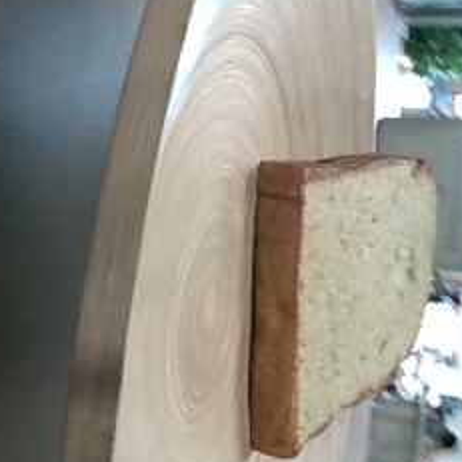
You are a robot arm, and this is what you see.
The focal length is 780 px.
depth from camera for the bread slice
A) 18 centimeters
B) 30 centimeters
B)
